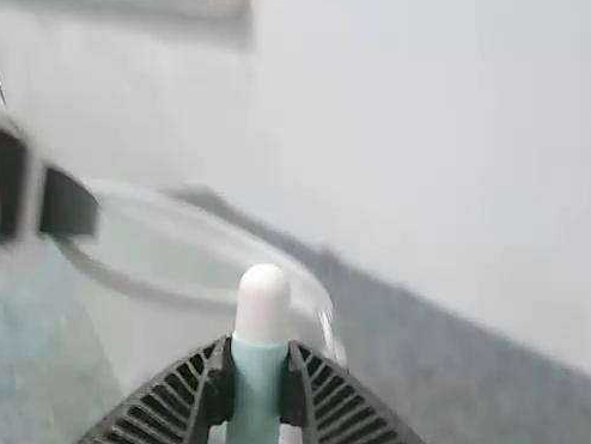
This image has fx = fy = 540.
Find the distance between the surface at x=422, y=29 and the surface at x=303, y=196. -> 23.6cm
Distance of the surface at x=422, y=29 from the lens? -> 51.9cm
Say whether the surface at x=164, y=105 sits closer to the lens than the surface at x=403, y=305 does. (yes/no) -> no
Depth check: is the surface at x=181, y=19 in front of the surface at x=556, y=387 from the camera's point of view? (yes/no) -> no
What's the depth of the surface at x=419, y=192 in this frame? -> 55.2cm
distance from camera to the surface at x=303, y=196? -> 66.3cm
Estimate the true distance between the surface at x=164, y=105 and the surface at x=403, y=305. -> 49.8cm
